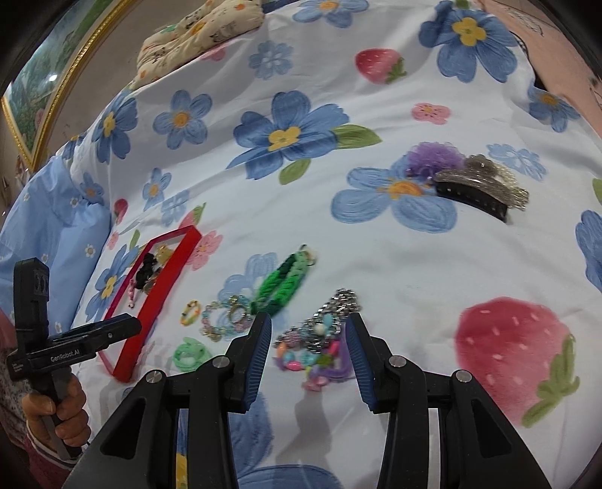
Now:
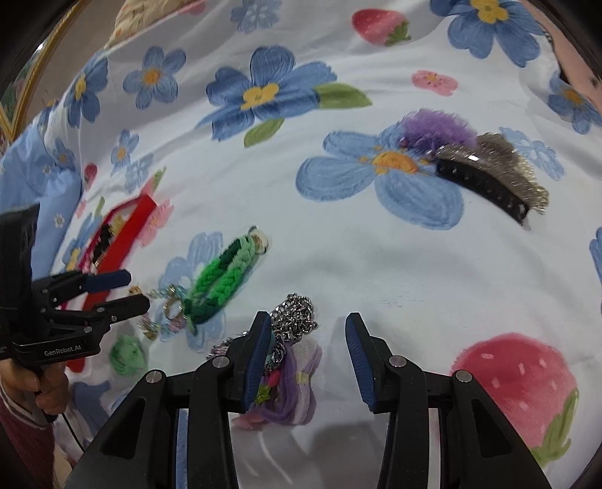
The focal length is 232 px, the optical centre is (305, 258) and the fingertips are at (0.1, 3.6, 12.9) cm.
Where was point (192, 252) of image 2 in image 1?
[249, 269]
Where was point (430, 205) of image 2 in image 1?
[432, 217]
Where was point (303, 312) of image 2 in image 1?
[350, 300]
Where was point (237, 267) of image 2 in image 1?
[295, 274]
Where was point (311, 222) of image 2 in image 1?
[348, 239]
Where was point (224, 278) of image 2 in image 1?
[284, 283]
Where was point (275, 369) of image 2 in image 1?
[334, 340]
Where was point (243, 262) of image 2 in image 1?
[299, 270]
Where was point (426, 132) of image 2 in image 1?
[425, 162]
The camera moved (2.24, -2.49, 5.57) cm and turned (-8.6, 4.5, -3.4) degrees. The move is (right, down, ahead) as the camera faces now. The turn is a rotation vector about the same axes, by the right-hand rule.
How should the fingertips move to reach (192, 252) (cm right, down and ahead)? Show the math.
In image 1: (249, 269)
Lens distortion: too large to triangulate
Estimated depth ≈ 20.4 cm
Right of the camera ≈ -10.9 cm
Down from the camera ≈ -0.6 cm
From the fingertips = (right, down, depth) - fingertips = (-10.9, -0.6, 20.4) - (0.1, 3.6, 12.9) = (-11.0, -4.2, 7.5) cm
If I closed now, would that point be between the fingertips? no
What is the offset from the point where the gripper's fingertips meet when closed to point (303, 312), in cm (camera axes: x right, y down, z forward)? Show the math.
In image 1: (350, 300)
Lens distortion: small
Without the rotation = (350, 300) rotated by (8.6, -4.5, 3.4) degrees = (329, 266)
Disparity in y = 266 - 312 = -46 px
Pixels from centre = 266 - 258 = 8 px
Depth = (focal length * move down - pixels from centre * move ahead) / disparity = (232 * (-2.49) - 8 * 5.57) / (-46) = (-577.68 - 44.56) / (-46) = -622.24 / (-46) = 13.5 cm
Right of the camera = (x - centre x) * depth / focal length = (303 - 305) * 13.5 / 232 = -0.1 cm
Down from the camera = (y - centre y) * depth / focal length = (312 - 258) * 13.5 / 232 = 3.1 cm
From the fingertips = (right, down, depth) - fingertips = (-0.1, 3.1, 13.5) - (0.1, 3.6, 12.9) = (-0.2, -0.5, 0.6) cm
If I closed now, would that point be between the fingertips? maybe
